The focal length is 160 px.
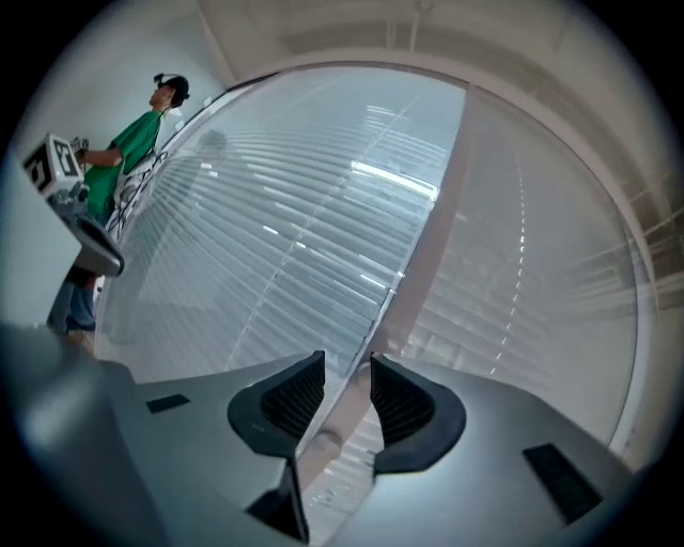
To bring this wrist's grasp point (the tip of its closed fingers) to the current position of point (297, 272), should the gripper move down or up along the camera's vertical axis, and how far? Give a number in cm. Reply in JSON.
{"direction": "up", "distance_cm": 5.2}

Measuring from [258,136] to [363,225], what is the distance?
44.6 cm

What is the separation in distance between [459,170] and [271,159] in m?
0.384

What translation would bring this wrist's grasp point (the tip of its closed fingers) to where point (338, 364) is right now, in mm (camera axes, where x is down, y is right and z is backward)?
(56, 1, -68)

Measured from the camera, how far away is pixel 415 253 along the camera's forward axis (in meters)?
0.200

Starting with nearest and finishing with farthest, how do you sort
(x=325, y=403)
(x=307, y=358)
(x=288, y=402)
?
(x=288, y=402), (x=307, y=358), (x=325, y=403)

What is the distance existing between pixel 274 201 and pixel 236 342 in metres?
0.237

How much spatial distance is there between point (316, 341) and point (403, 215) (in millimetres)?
208

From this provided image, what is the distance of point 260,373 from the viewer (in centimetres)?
6.9

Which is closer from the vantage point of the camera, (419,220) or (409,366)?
(409,366)

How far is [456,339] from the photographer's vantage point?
16.6cm

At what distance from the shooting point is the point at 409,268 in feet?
0.640

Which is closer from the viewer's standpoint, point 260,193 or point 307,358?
point 307,358

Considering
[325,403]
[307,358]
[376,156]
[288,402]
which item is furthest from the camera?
[376,156]

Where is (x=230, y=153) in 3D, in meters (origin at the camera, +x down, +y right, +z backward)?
(-0.347, -0.329, -0.348)

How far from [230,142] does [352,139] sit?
42.0 cm

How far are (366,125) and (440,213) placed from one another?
285 millimetres

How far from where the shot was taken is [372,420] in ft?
0.479

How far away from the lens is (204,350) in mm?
199

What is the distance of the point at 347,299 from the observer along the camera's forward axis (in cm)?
19.6

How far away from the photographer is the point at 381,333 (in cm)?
17.7

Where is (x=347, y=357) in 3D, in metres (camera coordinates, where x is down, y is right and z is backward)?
(0.099, 0.005, -0.175)

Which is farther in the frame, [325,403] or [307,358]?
[325,403]

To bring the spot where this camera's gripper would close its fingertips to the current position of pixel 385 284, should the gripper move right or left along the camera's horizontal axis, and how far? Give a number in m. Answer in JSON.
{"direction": "right", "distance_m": 0.058}

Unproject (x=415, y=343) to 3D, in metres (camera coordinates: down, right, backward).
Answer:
(0.082, 0.082, -0.168)

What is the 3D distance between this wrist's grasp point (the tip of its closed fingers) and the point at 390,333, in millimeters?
93

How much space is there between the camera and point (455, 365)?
0.514ft
